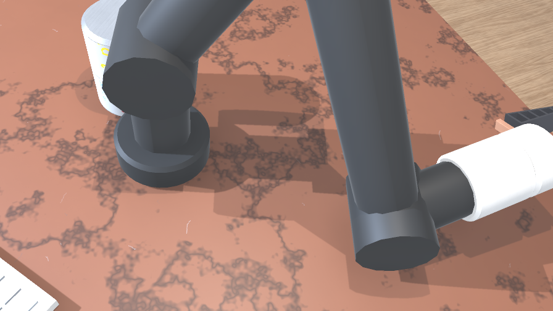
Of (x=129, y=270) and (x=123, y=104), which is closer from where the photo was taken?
(x=123, y=104)

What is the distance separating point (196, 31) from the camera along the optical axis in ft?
1.18

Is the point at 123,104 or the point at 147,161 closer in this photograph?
the point at 123,104

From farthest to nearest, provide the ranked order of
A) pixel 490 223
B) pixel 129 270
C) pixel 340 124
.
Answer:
1. pixel 490 223
2. pixel 129 270
3. pixel 340 124

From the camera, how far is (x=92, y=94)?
558mm

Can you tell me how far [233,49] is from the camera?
0.63 m

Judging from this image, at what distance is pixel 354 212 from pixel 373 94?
0.13 metres

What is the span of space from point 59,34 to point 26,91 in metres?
0.10

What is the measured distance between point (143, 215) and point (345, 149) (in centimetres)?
21.2

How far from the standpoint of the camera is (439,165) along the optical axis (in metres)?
0.46

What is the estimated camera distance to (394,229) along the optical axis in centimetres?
40.3

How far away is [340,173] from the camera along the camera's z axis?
0.54 meters

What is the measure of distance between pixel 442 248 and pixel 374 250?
0.12m

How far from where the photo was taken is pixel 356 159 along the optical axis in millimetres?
390

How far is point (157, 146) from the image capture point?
0.47 metres

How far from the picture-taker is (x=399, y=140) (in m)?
0.38

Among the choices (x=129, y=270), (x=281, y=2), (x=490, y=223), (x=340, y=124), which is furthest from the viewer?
(x=281, y=2)

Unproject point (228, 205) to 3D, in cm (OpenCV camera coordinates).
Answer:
(-4.8, 5.0, 49.7)

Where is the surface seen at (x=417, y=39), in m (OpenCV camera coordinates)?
(0.196, -0.162, 0.687)

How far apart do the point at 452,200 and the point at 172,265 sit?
0.26 m

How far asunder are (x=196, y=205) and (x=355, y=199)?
0.525ft

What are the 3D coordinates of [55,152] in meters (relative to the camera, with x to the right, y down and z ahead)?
(-0.227, -0.003, 0.508)

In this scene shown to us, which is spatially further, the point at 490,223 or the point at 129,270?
the point at 490,223
